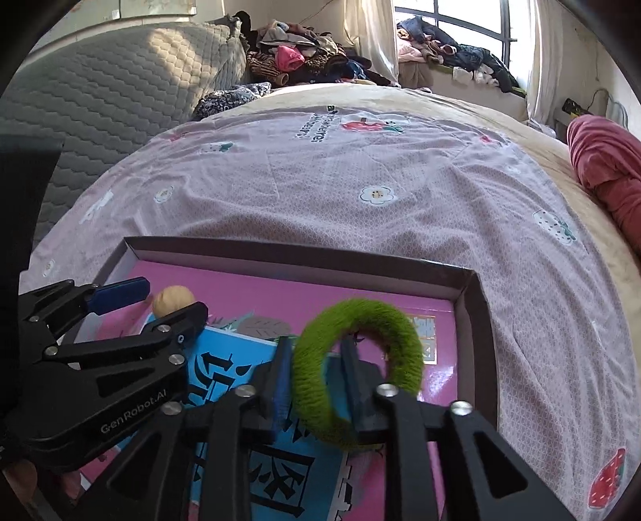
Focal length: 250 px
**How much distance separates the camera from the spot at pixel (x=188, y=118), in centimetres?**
71.6

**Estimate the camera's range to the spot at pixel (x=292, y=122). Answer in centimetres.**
41.3

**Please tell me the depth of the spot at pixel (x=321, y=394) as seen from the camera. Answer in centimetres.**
10.9

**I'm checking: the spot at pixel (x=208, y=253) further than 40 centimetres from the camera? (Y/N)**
N

